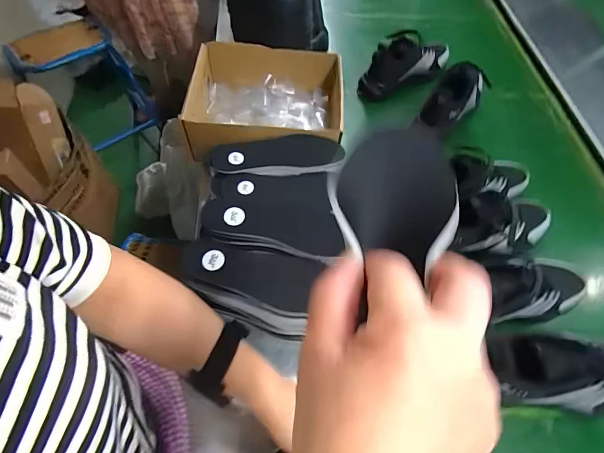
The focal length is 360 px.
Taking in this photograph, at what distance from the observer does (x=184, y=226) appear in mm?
1146

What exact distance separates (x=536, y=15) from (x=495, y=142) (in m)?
0.77

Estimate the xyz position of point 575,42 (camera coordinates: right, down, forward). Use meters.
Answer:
(1.062, -0.715, 1.385)

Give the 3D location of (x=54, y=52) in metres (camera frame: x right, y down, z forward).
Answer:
(-0.780, -0.549, 1.121)

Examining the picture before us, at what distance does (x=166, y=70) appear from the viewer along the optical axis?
61.36 inches

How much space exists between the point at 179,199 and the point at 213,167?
2.073ft

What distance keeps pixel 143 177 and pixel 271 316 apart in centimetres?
88.4

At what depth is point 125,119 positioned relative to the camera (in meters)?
1.62

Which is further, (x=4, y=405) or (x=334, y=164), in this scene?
(x=334, y=164)

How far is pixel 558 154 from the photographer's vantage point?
27.44 inches

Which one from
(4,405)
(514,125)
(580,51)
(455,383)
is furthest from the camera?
(580,51)

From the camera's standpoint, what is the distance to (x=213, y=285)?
1.458 feet

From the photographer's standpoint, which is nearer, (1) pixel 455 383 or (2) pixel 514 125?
(1) pixel 455 383

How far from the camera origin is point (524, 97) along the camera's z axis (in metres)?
0.82

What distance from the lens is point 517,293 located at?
0.49 metres

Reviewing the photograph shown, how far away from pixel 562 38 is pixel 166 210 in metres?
1.61

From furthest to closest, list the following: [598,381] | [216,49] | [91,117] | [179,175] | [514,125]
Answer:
[91,117]
[179,175]
[514,125]
[216,49]
[598,381]

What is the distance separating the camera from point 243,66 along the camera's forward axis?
0.71 meters

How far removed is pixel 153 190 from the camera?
114.9cm

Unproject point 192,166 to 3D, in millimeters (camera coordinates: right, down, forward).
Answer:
(-331, -181, 1073)

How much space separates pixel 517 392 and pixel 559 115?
2.029 feet

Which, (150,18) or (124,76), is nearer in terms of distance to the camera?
(150,18)

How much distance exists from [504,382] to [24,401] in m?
0.47
